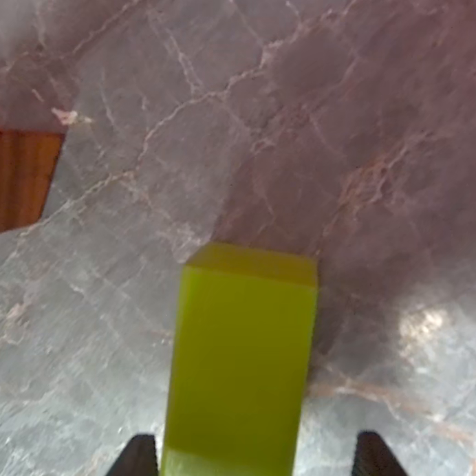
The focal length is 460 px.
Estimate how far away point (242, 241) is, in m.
0.128
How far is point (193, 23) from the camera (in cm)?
12.5
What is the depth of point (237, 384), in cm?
10.2
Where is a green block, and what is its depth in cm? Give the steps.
Position in the image: (245, 290)
Opposite edges: (169, 393), (300, 410)
Span in pixels = √((300 − 169)² + (410 − 393)²) = 132 px
Physical span ≈ 2.9 cm
Depth = focal length × physical span ÷ span in pixels = 460 × 2.9 ÷ 132 = 10.1 cm
